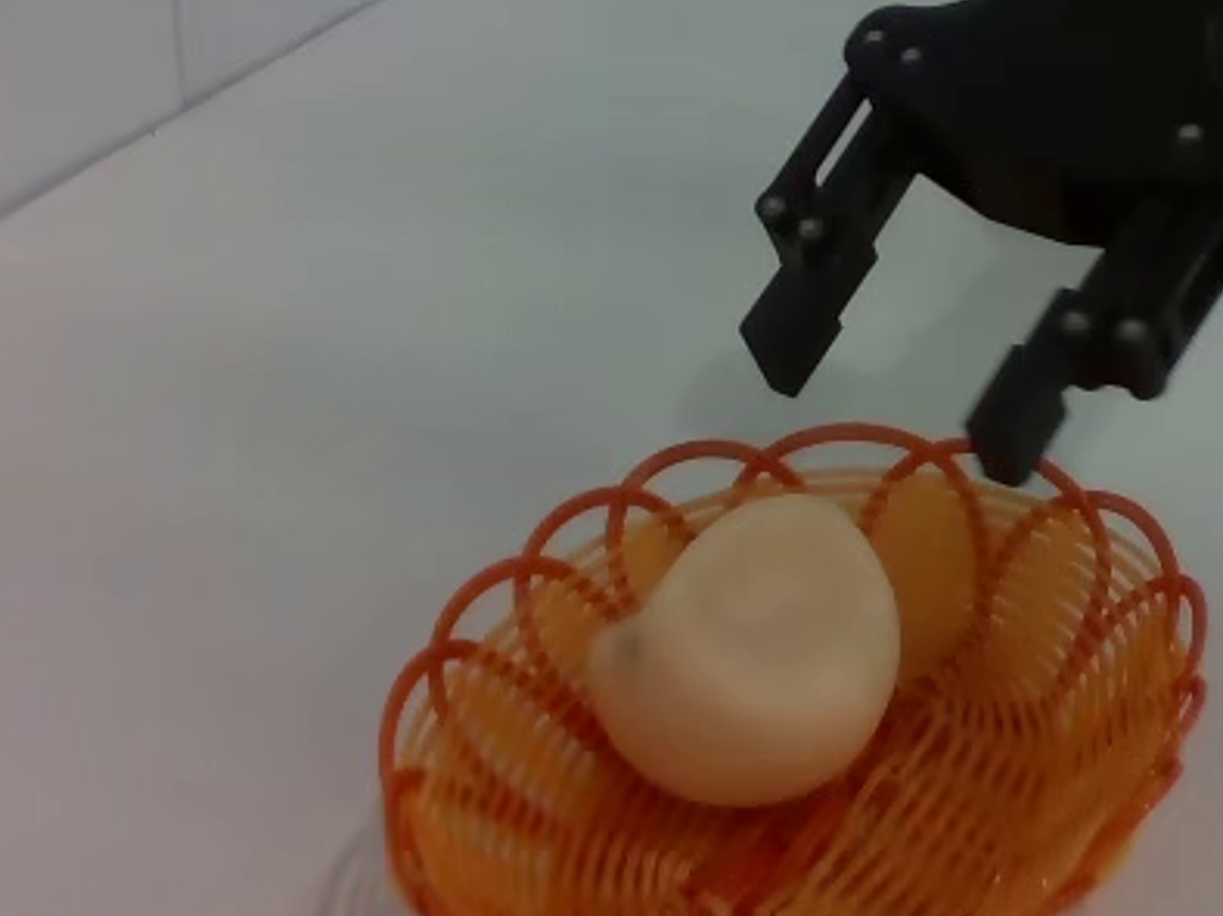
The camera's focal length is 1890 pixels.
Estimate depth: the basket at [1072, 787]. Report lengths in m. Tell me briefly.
In camera coordinates, the basket at [1072, 787] has a depth of 0.373 m.
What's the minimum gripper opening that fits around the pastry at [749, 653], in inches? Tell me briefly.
Measured across, the pastry at [749, 653] comes to 2.7 in.
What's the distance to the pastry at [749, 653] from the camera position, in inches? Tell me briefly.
The z-distance from the camera to the pastry at [749, 653] is 14.3 in.
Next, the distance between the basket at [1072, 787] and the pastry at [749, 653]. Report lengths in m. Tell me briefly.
As the crow flies, the basket at [1072, 787] to the pastry at [749, 653] is 0.070 m.
